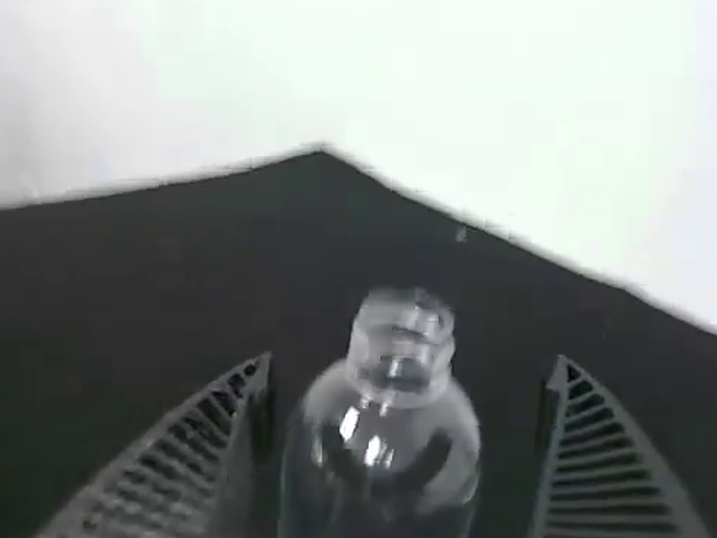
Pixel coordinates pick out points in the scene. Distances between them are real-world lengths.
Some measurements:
Q1. distance from pixel (558, 18) to pixel (351, 19)?
A1. 19.1 cm.

Q2. Please tell me the depth of pixel (446, 147) as seen from the camera.
A2. 52.6 cm.

Q3. What depth would a depth sensor at the camera report for pixel (714, 286)?
A3. 40.7 cm.

Q4. How far is pixel (620, 18) away from pixel (124, 496)?
A4. 41.6 cm.

Q5. Which is the closer of the two, pixel (558, 18) or pixel (124, 496)?
A5. Pixel (124, 496).

